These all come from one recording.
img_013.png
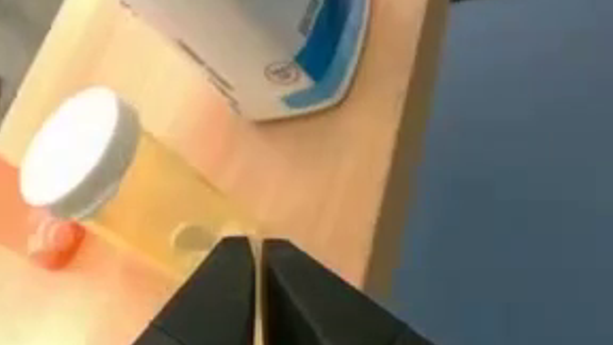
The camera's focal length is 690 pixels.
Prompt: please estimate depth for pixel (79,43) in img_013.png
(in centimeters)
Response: about 28.9 cm

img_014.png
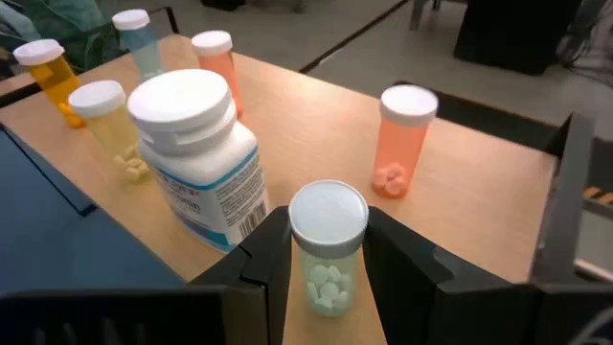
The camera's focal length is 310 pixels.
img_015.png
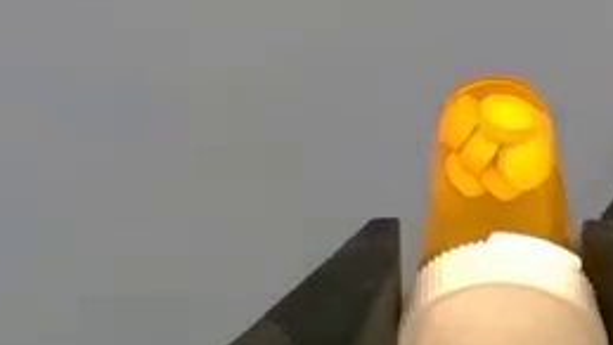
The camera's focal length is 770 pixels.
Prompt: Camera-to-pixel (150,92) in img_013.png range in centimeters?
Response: about 23.9 cm

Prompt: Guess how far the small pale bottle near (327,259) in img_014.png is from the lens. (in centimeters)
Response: about 9.7 cm

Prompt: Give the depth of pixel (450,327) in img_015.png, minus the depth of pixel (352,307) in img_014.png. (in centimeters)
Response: -4.7 cm

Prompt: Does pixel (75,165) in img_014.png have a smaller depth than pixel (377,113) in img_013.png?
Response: no

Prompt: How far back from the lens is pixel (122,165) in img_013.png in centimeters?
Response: about 12.8 cm

